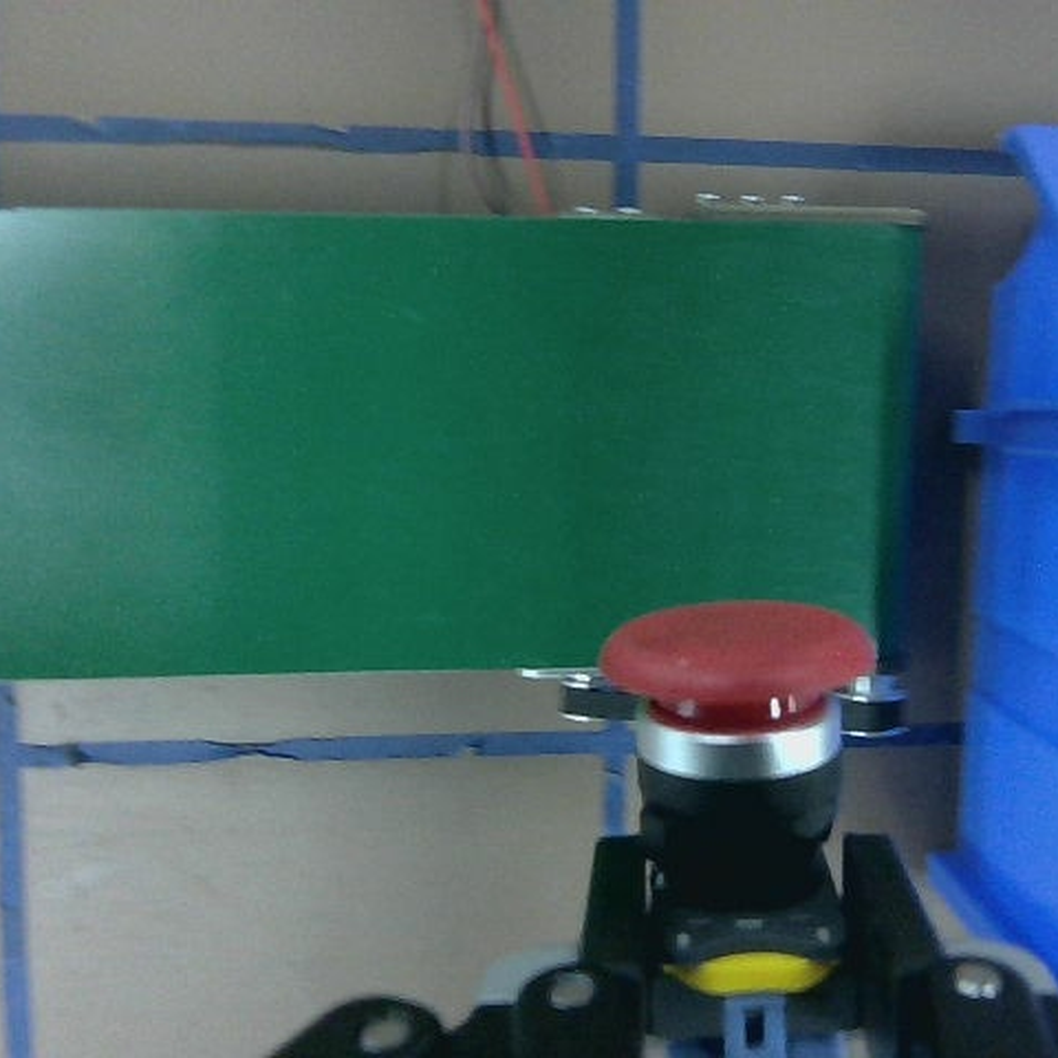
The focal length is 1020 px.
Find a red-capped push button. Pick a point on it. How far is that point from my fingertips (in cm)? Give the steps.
Where the fingertips would meet: pixel (744, 900), depth ≈ 16.0 cm
Red-capped push button: pixel (724, 666), depth ≈ 14.2 cm
Forward = object depth − fingertip depth = 14.2 − 16.0 = -1.8 cm
Right of the fingertips ≈ -0.4 cm
Down from the fingertips ≈ -3.9 cm
Distance = √(forward² + right² + down²) = √((-1.8)² + (-0.4)² + (-3.9)²) = 4.3 cm
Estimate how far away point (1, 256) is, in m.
0.312
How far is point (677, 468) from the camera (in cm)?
34.3
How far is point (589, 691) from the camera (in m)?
0.378
